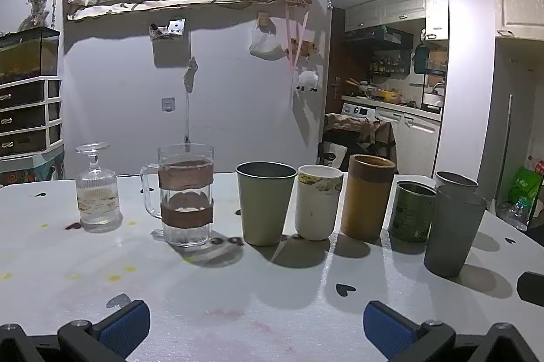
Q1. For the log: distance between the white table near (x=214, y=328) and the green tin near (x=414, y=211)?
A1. approximately 35.4cm

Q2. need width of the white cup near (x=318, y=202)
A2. approximately 6.0cm

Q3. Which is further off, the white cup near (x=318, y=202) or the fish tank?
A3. the fish tank

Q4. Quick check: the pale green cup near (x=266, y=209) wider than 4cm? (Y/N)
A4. Y

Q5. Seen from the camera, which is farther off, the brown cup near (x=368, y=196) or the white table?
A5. the brown cup

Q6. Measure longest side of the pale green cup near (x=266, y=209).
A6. approximately 12.2cm

